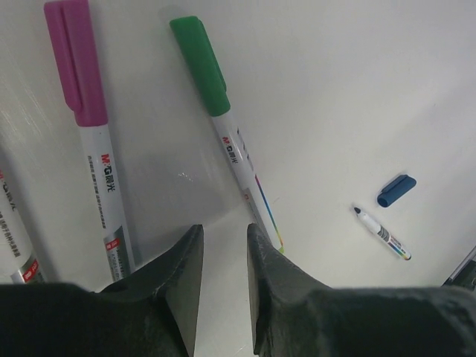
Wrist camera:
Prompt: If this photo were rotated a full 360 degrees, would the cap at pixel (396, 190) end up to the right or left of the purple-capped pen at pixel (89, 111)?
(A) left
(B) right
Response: B

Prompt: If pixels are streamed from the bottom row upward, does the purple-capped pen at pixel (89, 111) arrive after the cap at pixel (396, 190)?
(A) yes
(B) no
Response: A

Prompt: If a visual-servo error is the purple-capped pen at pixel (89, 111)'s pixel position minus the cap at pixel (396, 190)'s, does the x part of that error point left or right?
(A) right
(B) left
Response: B

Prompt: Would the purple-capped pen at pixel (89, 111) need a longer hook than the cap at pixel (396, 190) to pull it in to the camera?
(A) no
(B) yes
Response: A

